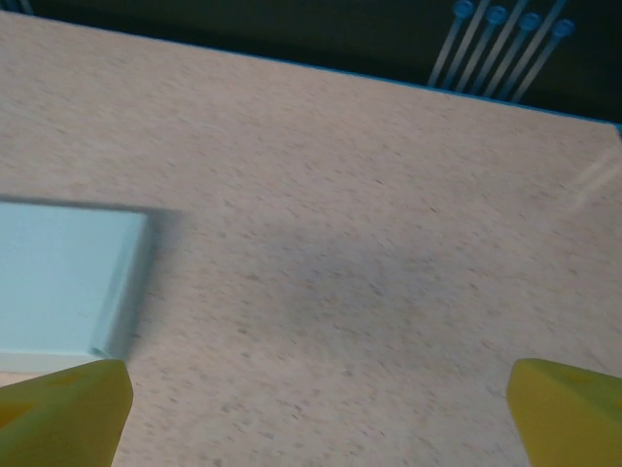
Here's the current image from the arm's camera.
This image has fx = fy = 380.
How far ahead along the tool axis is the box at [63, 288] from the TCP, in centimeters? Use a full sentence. Along the tool axis, the box at [63, 288] sits beyond the tool tip by 13.2 cm.
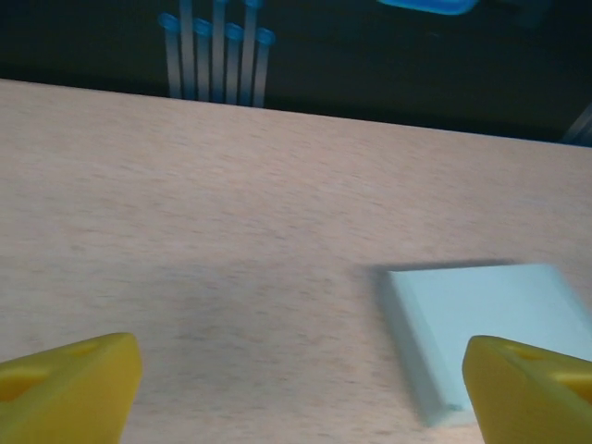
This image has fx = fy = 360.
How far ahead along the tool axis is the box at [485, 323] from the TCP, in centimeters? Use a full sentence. Along the tool axis, the box at [485, 323] sits beyond the tool tip by 13.7 cm.
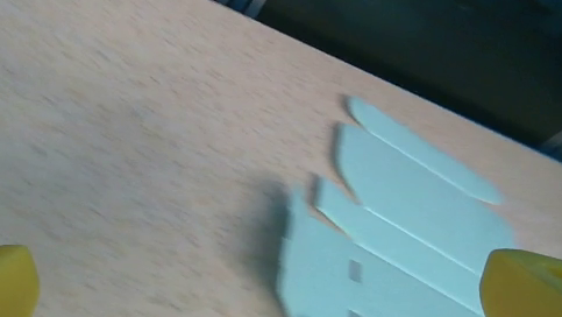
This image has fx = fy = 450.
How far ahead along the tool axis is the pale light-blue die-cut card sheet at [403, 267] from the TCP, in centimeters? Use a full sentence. Along the tool axis, the pale light-blue die-cut card sheet at [403, 267] sits beyond the tool tip by 21.2 cm.
